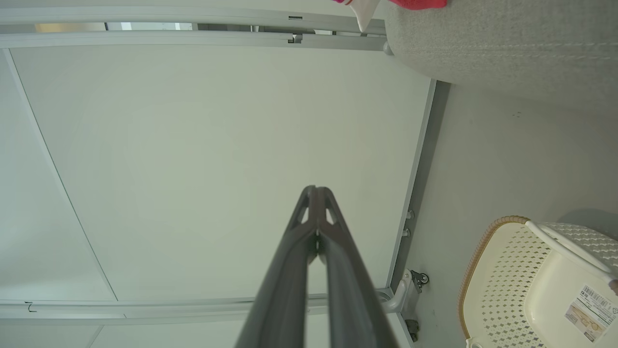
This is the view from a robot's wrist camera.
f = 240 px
- the spot at pixel (x=515, y=203) depth (from camera) (cm): 50.7
- the spot at pixel (x=314, y=166) to the basket at (x=540, y=284) dist (cm): 60.1
- front-most of the basket at (x=540, y=284), the spot at pixel (x=556, y=230): spot at pixel (x=556, y=230)
- point-to-point distance the spot at pixel (x=556, y=230)–the spot at pixel (x=163, y=151) (cm): 90.7
- Euclidean the spot at pixel (x=389, y=42)–the spot at pixel (x=193, y=330) (cm): 109.4
